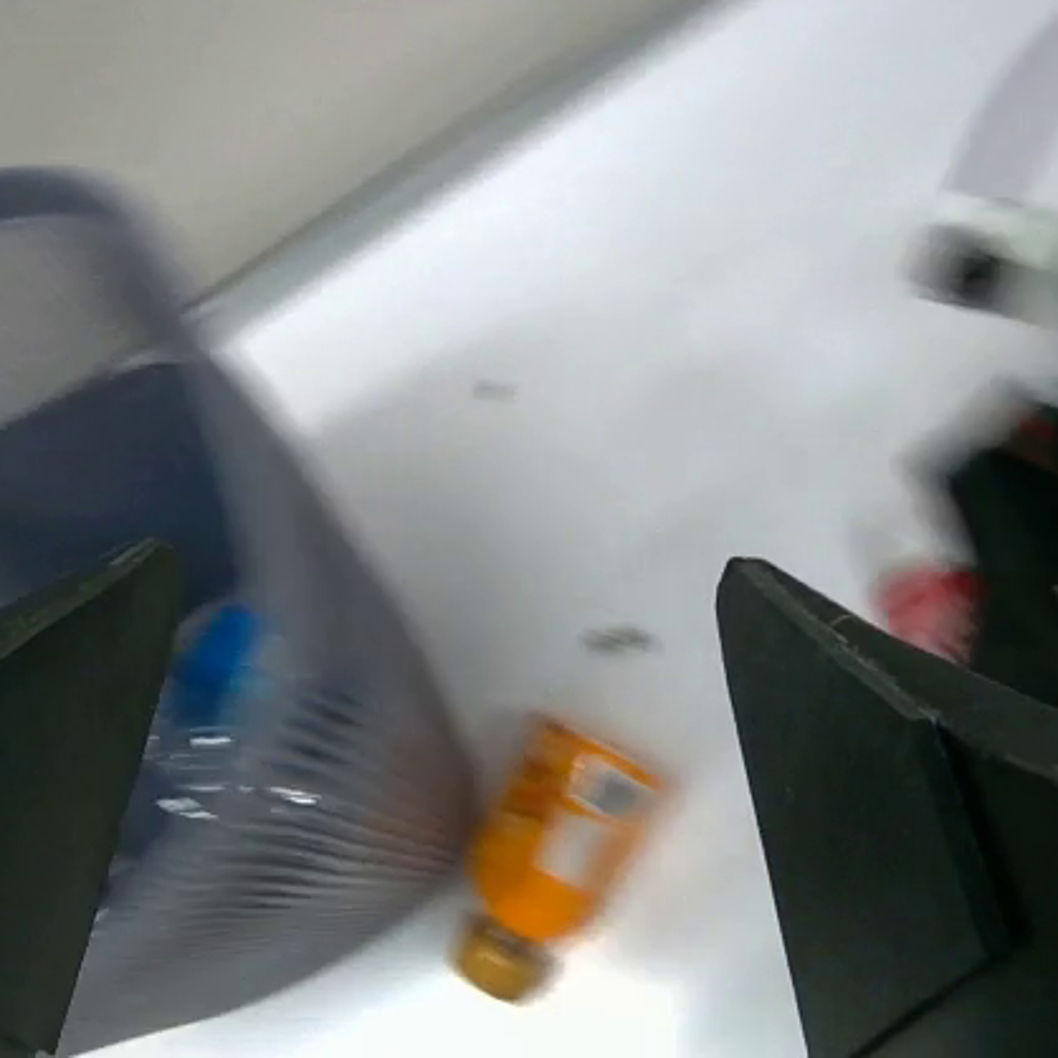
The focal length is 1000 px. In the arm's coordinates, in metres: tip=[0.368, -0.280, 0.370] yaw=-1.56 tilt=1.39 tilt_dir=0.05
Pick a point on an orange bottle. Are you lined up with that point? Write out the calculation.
Orange bottle: pixel (565, 828)
Spot straight below the gripper: (628, 850)
Offset right in the picture ≈ -0.023 m
Offset up in the picture ≈ 0.005 m
Picture right, in the arm's axes = (cos(yaw), sin(yaw)) = (cos(-1.56), sin(-1.56)) = (0.011, -1.000)
Picture up, in the arm's axes = (-sin(yaw), cos(yaw)) = (1.000, 0.011)
Move = offset right × picture right + offset up × picture up = -0.023 × (0.011, -1.000) + 0.005 × (1.000, 0.011) = (0.005, 0.023) m
Target = tip + move = (0.368, -0.280) + (0.005, 0.023) = (0.373, -0.257) m
Length of the move = √(0.005² + 0.023²) = 0.024 m
Lined up (within 0.02 m)? 0.024 ≥ 0.02, so no
